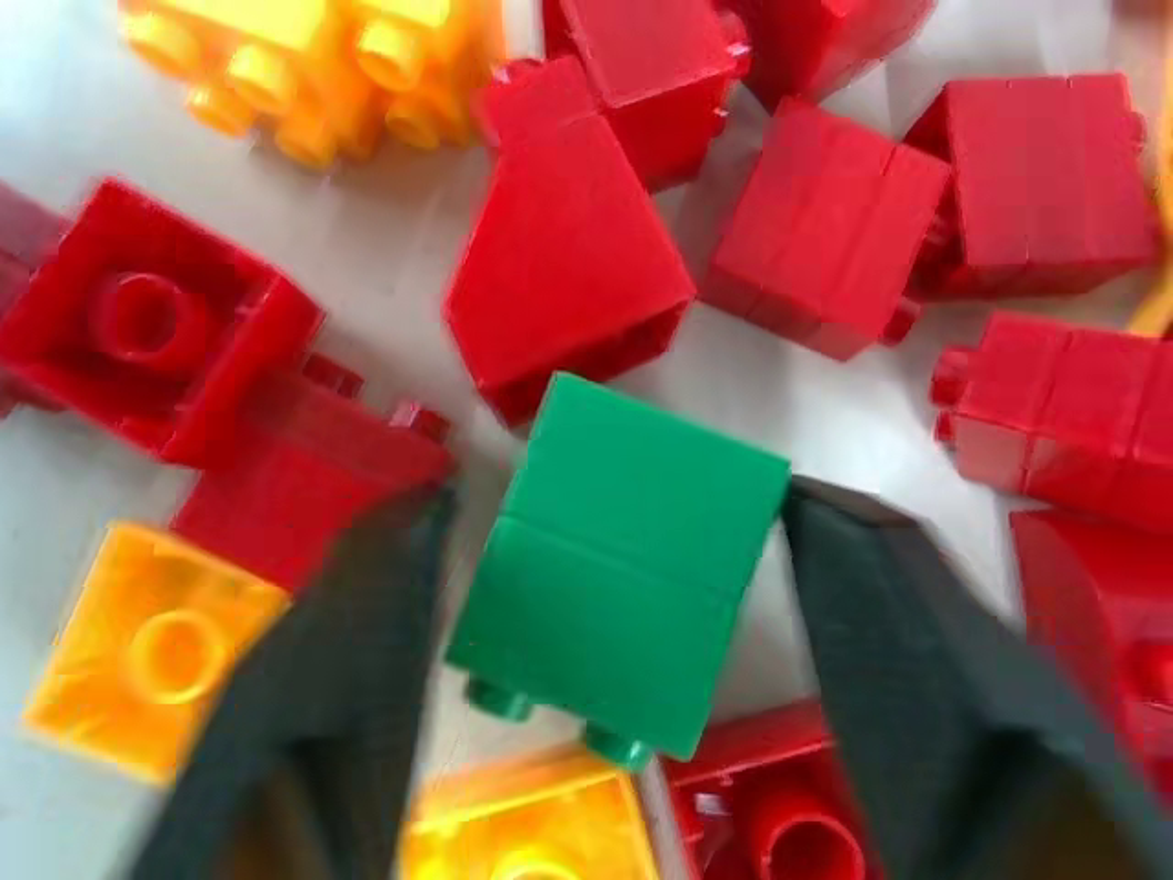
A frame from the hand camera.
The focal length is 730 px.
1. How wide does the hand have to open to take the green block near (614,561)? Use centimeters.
3.2
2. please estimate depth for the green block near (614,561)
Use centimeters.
9.0
